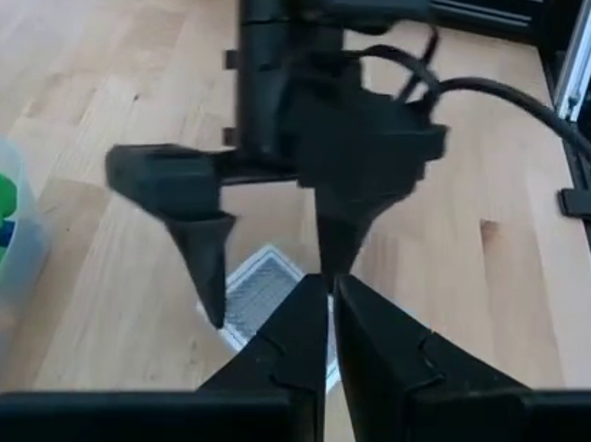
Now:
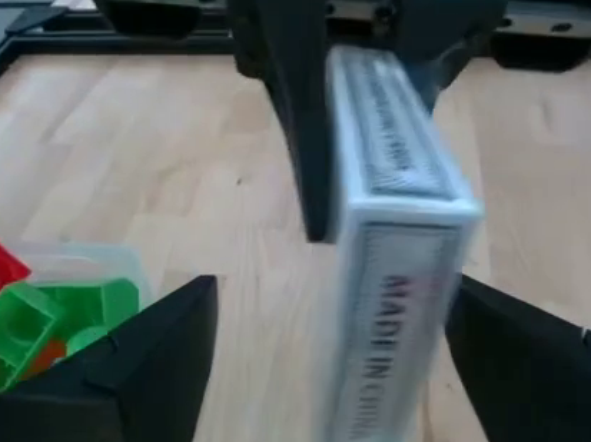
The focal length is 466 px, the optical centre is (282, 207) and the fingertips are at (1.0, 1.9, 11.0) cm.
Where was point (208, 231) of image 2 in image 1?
[99, 142]
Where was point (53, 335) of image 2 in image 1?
out of view
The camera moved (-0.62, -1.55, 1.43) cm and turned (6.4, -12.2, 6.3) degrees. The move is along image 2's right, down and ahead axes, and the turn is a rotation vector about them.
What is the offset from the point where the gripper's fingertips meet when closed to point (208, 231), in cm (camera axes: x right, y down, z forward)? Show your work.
Same point in image 1: (99, 142)
Lens distortion: small
Corrected for the turn = (99, 142) rotated by (-6.4, 12.2, -6.3) degrees = (204, 211)
Shift in y = 211 - 231 = -20 px
Pixels from centre = 211 - 207 = 4 px
Depth = (focal length · move down - pixels from centre · move ahead) / shift = (466 · (-1.55) - 4 · 1.43) / (-20) = (-722.3 - 5.72) / (-20) = -728.02 / (-20) = 36.4 cm
Right of the camera = (x - centre x) · depth / focal length = (208 - 282) · 36.4 / 466 = -5.8 cm
Down from the camera = (y - centre y) · depth / focal length = (231 - 207) · 36.4 / 466 = 1.9 cm
Offset = (right, down, depth) - fingertips = (-5.8, 1.9, 36.4) - (1.0, 1.9, 11.0) = (-6.8, 0.0, 25.4) cm
Would the fingertips close on that exact spot? no
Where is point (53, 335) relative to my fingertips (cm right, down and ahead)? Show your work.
Same point in image 1: out of view, so can't triangulate
Depth ≈ 23.8 cm
Right of the camera = (x - centre x) · depth / focal length = (53 - 282) · 23.8 / 466 = -11.7 cm
Down from the camera = (y - centre y) · depth / focal length = (335 - 207) · 23.8 / 466 = 6.5 cm
Offset = (right, down, depth) - fingertips = (-11.7, 6.5, 23.8) - (1.0, 1.9, 11.0) = (-12.7, 4.6, 12.8) cm
Would the fingertips close on that exact spot? no
